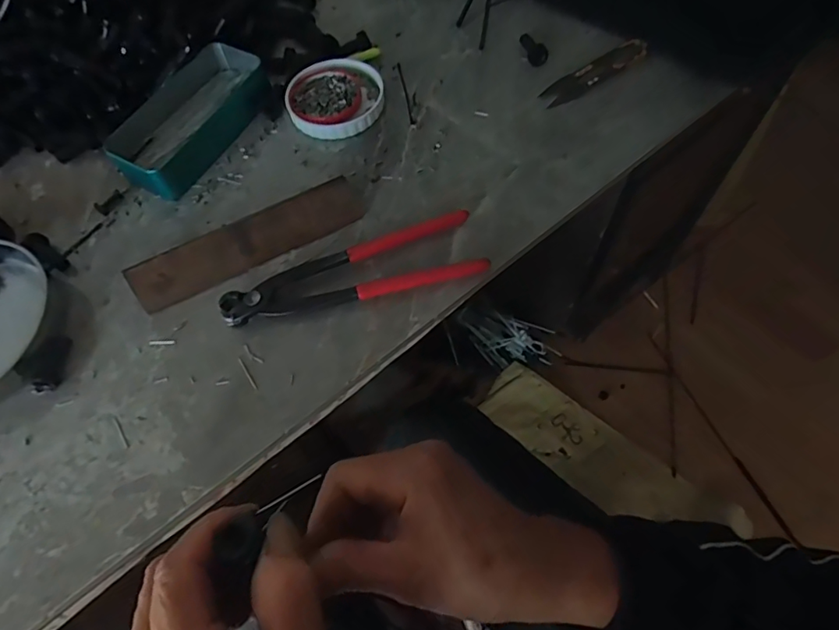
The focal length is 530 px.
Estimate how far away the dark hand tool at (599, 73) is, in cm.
48.7
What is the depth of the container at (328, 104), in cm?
48.6
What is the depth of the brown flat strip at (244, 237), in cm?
41.1
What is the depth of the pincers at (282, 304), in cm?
39.8
